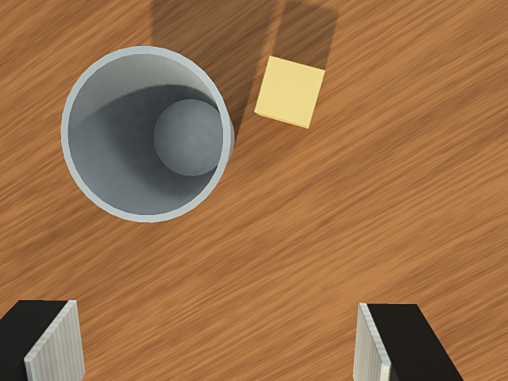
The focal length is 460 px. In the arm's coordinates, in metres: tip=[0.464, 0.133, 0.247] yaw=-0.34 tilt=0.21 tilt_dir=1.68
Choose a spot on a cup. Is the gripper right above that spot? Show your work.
Cup: at (146, 134)
Where the gripper would land: (267, 225)
Gap right in the picture ≈ -0.066 m
Gap up in the picture ≈ 0.051 m
Picture right, in the arm's axes = (cos(yaw), sin(yaw)) = (cos(-0.34), sin(-0.34)) = (0.943, -0.333)
Picture up, in the arm's axes = (-sin(yaw), cos(yaw)) = (0.333, 0.943)
Move = gap right · picture right + gap up · picture up = -0.066 · (0.943, -0.333) + 0.051 · (0.333, 0.943) = (-0.045, 0.070) m
New position = tip + move = (0.464, 0.133) + (-0.045, 0.070) = (0.419, 0.203) m
Distance to move = √((-0.045)² + 0.070²) = 0.083 m
Lined up (within 0.02 m)? 0.083 ≥ 0.02, so no
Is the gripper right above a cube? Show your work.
Cube: at (289, 91)
Where the gripper would land: (267, 225)
Gap right in the picture ≈ 0.013 m
Gap up in the picture ≈ 0.071 m
Picture right, in the arm's axes = (cos(yaw), sin(yaw)) = (cos(-0.34), sin(-0.34)) = (0.943, -0.333)
Picture up, in the arm's axes = (-sin(yaw), cos(yaw)) = (0.333, 0.943)
Move = gap right · picture right + gap up · picture up = 0.013 · (0.943, -0.333) + 0.071 · (0.333, 0.943) = (0.036, 0.063) m
New position = tip + move = (0.464, 0.133) + (0.036, 0.063) = (0.500, 0.196) m
Distance to move = √(0.036² + 0.063²) = 0.073 m
Lined up (within 0.02 m)? 0.073 ≥ 0.02, so no
